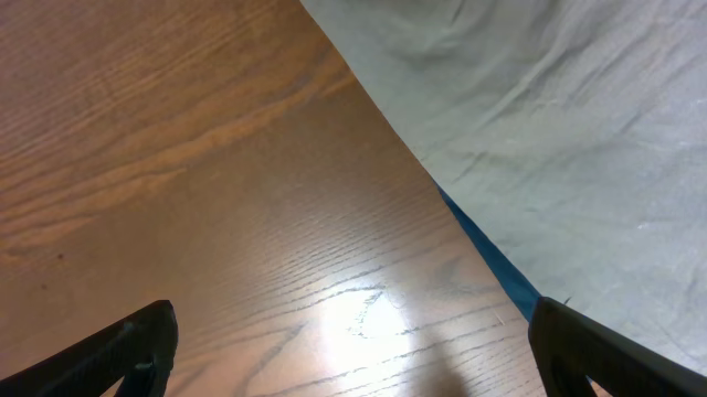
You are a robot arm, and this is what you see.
How far does the hand need to go straight ahead to be even with the grey cloth @ (538, 94)? Roughly is fine. -> 229 mm.
What vertical offset, in the gripper frame, lies between the grey cloth @ (538, 94) and the gripper's approach axis? Roughly is fine. -> Up by 27 mm.
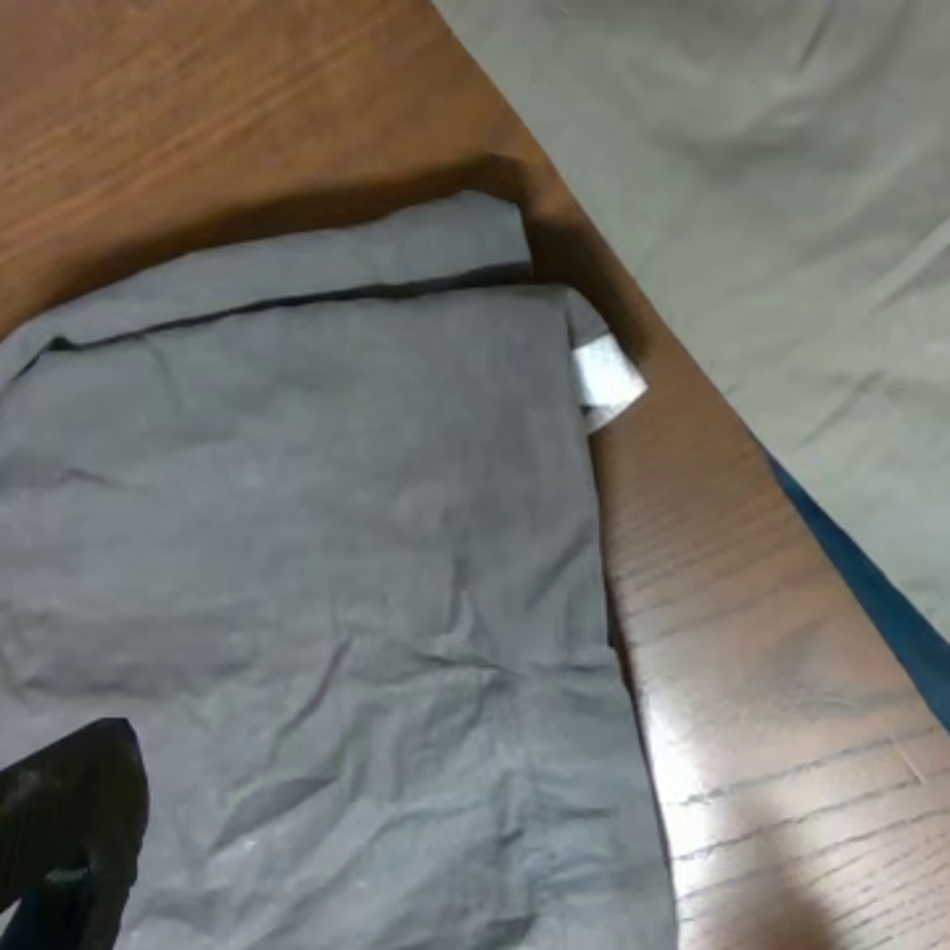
How far does the hand need to go straight ahead to be even with the grey cloth @ (225, 529)? Roughly is fine. -> 226 mm.
